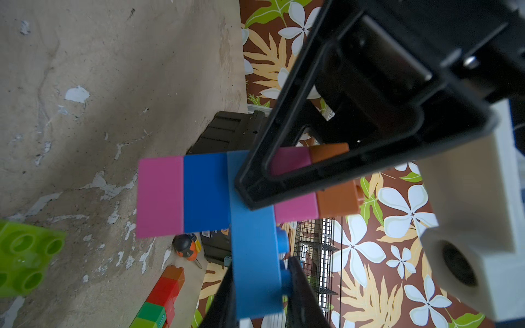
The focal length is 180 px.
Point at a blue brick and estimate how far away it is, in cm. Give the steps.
Location: (206, 197)
Edges: (184, 194), (228, 191)
Apparent size = sqrt((228 - 184)**2 + (194 - 191)**2) = 44 px
Actual size ~ 1.9 cm
Depth = focal length * actual size / apparent size = 180 * 1.9 / 44 = 7.8 cm
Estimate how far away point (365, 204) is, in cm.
72.4
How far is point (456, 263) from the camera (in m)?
0.101
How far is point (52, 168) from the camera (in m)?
0.136
